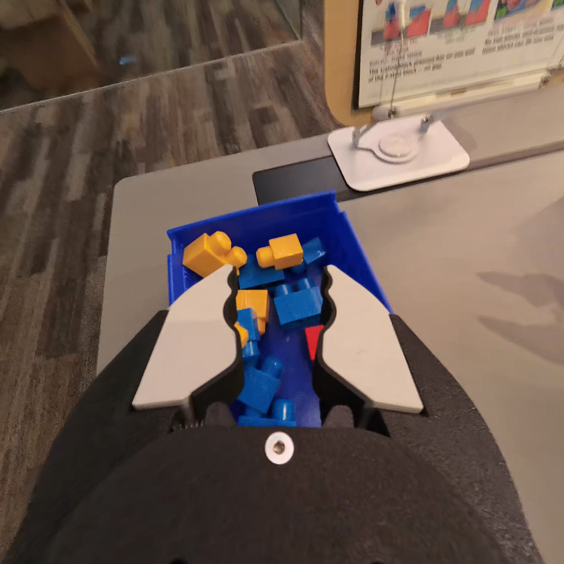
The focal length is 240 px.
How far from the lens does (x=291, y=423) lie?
25.5 cm

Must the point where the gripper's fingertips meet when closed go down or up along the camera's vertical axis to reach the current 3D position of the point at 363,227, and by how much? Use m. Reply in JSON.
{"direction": "up", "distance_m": 0.082}

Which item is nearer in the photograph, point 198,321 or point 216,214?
point 198,321

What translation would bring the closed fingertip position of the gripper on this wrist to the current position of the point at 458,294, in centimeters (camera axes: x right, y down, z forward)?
(24.7, 2.5, 18.6)

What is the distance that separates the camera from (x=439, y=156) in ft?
1.42

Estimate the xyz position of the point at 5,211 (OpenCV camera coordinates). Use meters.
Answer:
(-1.783, -0.455, 1.524)

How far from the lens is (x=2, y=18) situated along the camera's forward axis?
1869mm

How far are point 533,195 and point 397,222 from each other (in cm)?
22.6

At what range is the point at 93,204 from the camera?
4.848 ft

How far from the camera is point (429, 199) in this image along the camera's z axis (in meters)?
0.40

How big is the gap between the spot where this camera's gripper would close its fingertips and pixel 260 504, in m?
0.11

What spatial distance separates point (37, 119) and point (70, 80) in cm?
56.6

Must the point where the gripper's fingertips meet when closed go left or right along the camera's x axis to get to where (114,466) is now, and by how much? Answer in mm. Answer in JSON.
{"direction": "left", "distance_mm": 34}

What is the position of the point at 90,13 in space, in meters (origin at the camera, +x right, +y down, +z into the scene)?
(-2.282, -3.189, 2.812)

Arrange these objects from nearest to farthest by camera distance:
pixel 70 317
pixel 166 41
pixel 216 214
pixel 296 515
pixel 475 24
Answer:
pixel 296 515 < pixel 475 24 < pixel 216 214 < pixel 70 317 < pixel 166 41

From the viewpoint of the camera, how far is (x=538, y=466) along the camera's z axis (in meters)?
0.25

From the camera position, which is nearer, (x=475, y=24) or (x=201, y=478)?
(x=201, y=478)

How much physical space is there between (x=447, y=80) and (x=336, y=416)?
398 mm

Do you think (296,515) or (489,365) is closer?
(296,515)

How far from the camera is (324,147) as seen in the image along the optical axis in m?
0.47

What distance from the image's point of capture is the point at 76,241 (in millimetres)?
1361

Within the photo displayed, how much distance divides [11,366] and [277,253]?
1527 mm

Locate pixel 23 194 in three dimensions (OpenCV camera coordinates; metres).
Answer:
(-1.717, -0.581, 1.573)

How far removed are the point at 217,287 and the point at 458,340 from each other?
1.097ft

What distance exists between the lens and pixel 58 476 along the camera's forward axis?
4.8cm

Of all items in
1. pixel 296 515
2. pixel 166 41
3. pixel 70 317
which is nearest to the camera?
pixel 296 515

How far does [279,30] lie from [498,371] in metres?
3.13
